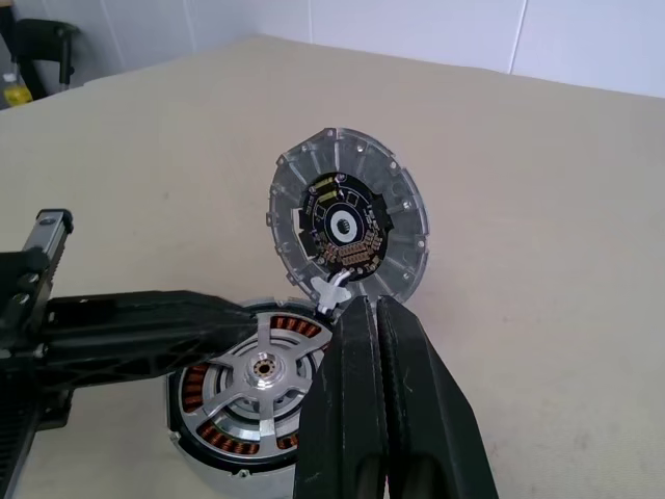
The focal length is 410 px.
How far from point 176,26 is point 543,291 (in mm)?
885

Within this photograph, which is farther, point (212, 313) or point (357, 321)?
point (212, 313)

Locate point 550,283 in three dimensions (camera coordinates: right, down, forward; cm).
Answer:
(13.9, 2.2, 25.1)

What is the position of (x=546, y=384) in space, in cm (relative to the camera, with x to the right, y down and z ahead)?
(11.0, 6.8, 20.2)

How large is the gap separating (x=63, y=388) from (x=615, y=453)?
0.227 meters

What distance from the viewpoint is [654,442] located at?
18.0 cm

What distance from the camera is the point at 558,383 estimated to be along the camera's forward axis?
7.98 inches

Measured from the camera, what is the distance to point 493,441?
0.602 feet

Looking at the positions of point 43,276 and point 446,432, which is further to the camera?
point 43,276

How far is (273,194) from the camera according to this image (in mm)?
219

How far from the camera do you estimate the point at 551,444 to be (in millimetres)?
181

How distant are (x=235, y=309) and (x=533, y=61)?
538 millimetres

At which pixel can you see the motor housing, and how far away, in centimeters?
[250,399], 18.0 centimeters

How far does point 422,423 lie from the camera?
0.201ft

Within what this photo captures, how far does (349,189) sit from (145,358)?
0.367 feet

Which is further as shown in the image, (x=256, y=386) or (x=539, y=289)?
(x=539, y=289)

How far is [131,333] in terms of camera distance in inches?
6.02

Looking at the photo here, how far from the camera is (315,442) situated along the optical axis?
0.199ft
